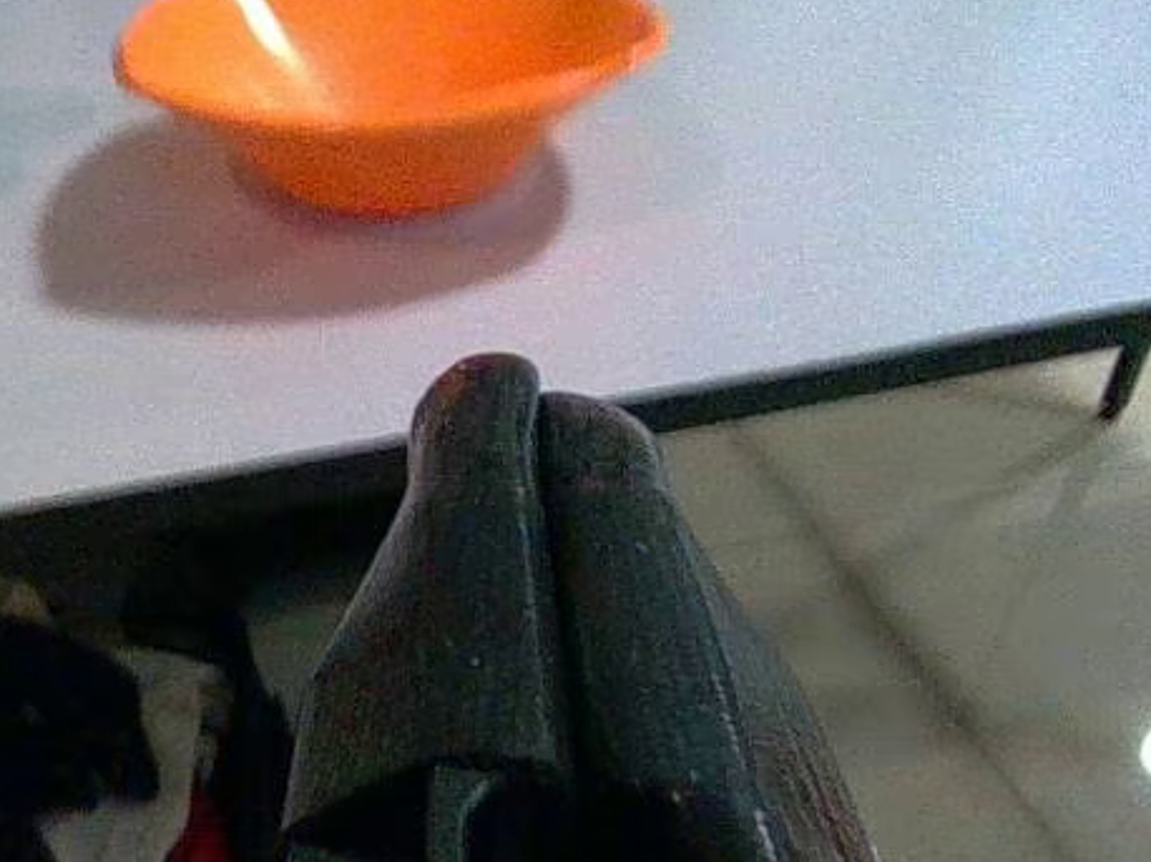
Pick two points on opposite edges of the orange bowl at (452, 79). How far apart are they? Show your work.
Physical span ≈ 13.8 cm
Edges: (153, 98), (633, 68)
Span in the image = √((633 - 153)² + (98 - 68)²) = 481 px
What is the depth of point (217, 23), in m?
0.379
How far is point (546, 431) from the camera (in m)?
0.085
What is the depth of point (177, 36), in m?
0.359
